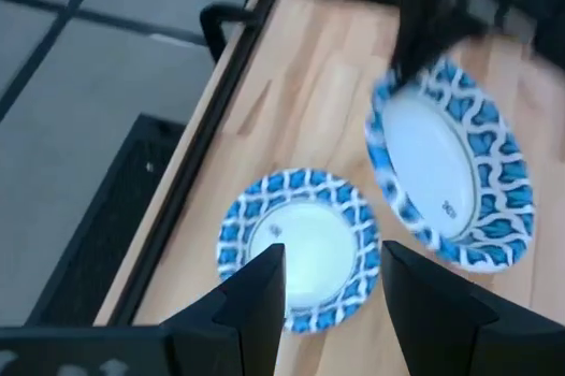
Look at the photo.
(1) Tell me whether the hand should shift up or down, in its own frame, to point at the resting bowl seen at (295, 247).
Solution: down
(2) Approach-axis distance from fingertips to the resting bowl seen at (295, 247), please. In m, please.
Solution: approx. 0.278 m
